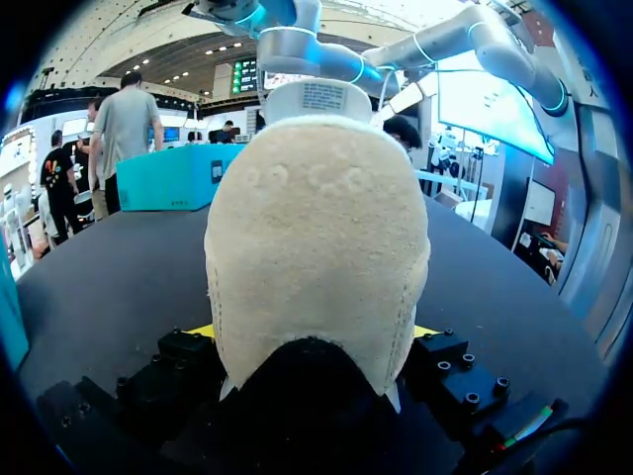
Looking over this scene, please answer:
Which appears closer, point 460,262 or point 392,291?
point 392,291

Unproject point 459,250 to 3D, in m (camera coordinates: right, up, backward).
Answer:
(0.224, -0.013, -0.268)

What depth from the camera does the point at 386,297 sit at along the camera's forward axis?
53 mm

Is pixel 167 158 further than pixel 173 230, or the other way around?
pixel 167 158

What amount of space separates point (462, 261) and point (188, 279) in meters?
0.34

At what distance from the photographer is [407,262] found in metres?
0.05

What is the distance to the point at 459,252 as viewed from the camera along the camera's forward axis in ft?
0.86

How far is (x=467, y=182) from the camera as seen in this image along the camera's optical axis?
1.94m

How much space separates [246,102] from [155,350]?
26.077ft

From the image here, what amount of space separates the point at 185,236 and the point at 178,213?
149 millimetres

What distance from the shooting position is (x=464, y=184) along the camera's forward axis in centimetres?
189.5

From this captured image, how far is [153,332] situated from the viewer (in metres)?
0.11

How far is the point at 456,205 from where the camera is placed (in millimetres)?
985

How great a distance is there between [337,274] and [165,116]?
8.58 metres

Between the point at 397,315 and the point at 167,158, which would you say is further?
the point at 167,158

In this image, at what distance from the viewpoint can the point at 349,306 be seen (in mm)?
52

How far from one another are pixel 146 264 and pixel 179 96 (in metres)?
8.91

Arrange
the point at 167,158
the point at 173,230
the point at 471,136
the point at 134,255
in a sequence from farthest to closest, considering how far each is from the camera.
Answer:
the point at 471,136 > the point at 167,158 > the point at 173,230 > the point at 134,255

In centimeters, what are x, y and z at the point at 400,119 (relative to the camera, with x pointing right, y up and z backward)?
(51.3, 73.8, -101.9)

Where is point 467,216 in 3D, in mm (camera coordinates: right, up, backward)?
(1382, 238, -1513)

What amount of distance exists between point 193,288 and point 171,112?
8.64 meters

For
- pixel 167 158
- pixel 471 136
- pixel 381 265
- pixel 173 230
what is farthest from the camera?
pixel 471 136

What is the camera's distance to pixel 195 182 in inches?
14.64
